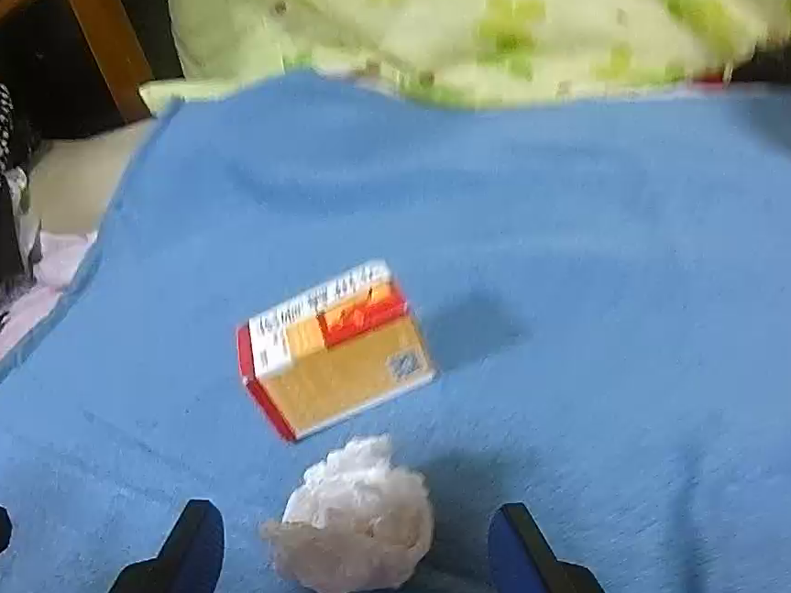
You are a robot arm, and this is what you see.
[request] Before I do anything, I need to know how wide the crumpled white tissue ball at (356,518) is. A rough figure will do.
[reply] 56 millimeters
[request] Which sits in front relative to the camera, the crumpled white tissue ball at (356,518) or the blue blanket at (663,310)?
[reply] the crumpled white tissue ball
